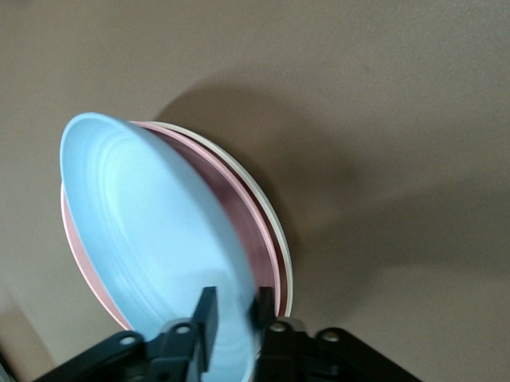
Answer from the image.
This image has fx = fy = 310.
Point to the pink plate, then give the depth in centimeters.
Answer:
(243, 219), 18.7 cm
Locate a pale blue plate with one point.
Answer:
(152, 231)
